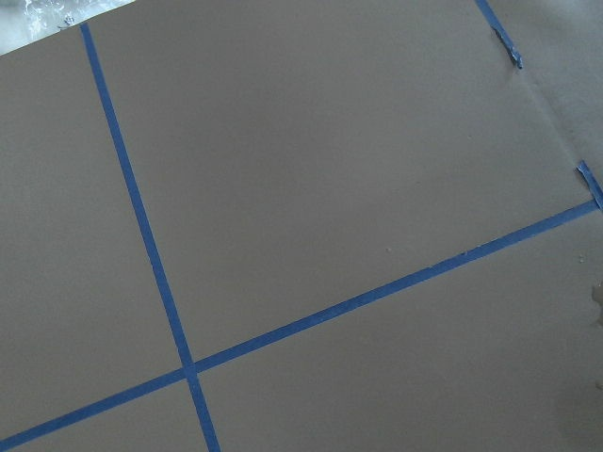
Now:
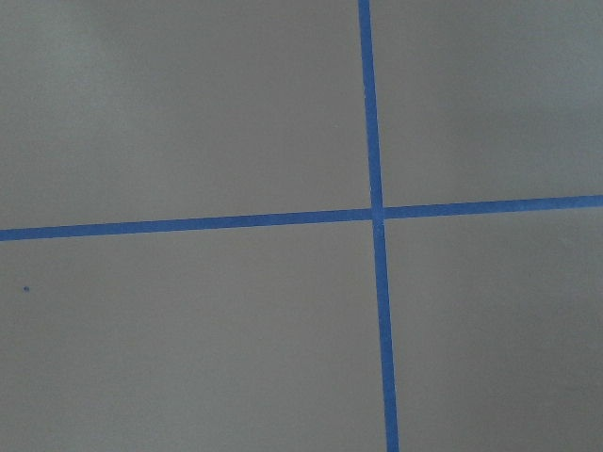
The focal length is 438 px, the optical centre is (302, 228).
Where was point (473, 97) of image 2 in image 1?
[245, 236]
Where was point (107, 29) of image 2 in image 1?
out of view
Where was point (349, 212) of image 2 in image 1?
[163, 378]
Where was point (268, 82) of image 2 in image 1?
[63, 280]
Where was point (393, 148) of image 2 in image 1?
[188, 304]
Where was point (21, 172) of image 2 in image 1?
out of view
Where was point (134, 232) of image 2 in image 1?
out of view
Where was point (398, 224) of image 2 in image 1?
[211, 374]
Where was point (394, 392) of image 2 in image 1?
out of view
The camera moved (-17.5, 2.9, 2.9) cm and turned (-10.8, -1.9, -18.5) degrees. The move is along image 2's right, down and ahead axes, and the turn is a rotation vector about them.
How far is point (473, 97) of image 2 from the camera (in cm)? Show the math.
Same point in image 1: (245, 236)
Lens distortion: small
With the camera's turn undone = (245, 236) rotated by (10.8, 1.9, 18.5) degrees = (272, 138)
Shift in x = 272 - 473 = -201 px
Pixels from centre = 272 - 302 = -30 px
Depth = (focal length * move right - pixels from centre * move ahead) / shift = (438 * (-17.5) - (-30) * 2.9) / (-201) = (-7665 - (-87)) / (-201) = -7578 / (-201) = 37.7 cm
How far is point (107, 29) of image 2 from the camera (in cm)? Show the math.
Same point in image 1: out of view, so can't triangulate
Estimated depth ~ 40.2 cm
